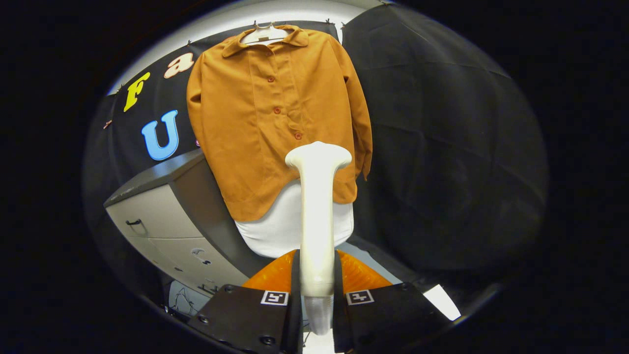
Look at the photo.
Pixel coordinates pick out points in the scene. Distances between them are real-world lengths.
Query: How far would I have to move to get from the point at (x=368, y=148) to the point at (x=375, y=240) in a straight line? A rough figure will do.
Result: 0.89 m.
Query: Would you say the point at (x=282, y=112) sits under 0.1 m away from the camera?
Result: No.
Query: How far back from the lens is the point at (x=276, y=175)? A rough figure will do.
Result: 0.37 m.
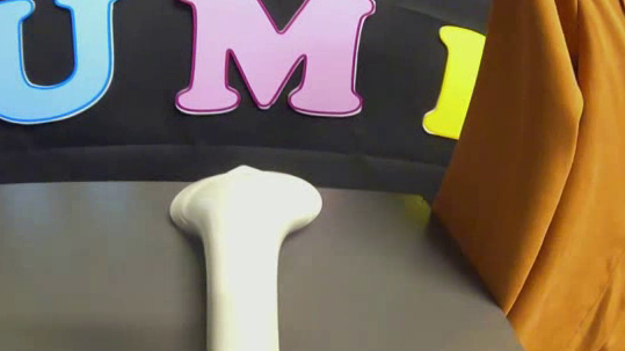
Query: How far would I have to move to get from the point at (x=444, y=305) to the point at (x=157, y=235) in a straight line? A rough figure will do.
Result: 0.21 m.
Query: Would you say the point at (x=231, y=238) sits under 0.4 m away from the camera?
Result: Yes.
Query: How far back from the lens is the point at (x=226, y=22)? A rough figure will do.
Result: 0.62 m.
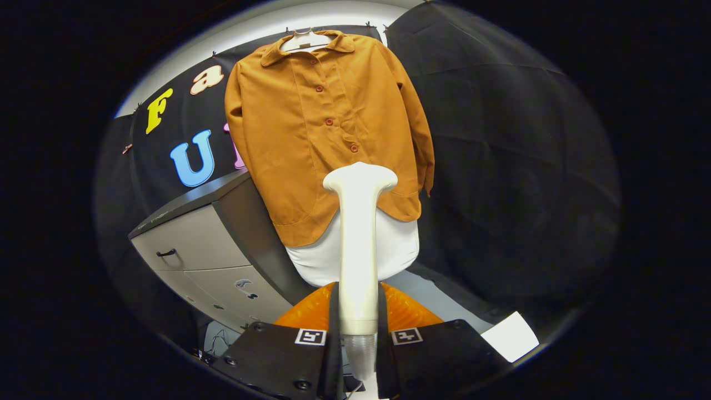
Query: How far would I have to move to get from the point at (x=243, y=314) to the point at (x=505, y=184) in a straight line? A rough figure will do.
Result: 1.04 m.
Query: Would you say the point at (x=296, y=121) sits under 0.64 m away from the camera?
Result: Yes.
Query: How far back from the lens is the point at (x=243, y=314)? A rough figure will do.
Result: 0.40 m.
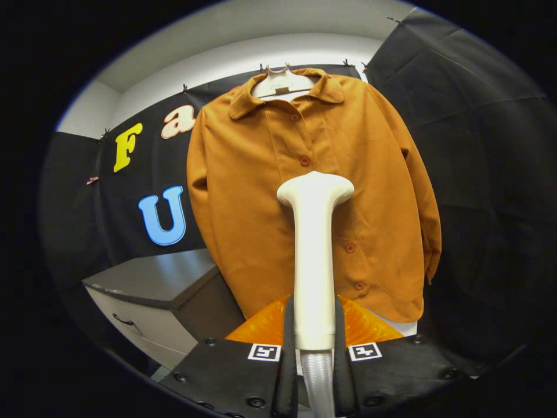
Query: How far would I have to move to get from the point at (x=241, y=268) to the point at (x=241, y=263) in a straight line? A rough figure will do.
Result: 0.01 m.
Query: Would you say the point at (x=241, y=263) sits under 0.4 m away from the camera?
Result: Yes.
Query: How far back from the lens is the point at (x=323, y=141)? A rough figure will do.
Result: 0.30 m.
